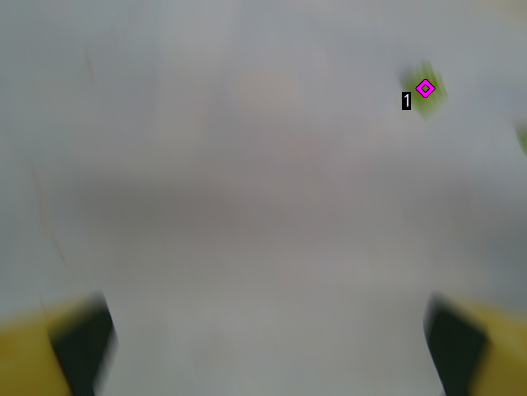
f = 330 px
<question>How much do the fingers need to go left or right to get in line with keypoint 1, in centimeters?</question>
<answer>right 17.2</answer>
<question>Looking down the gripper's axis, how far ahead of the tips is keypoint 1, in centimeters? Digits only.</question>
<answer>29.8</answer>
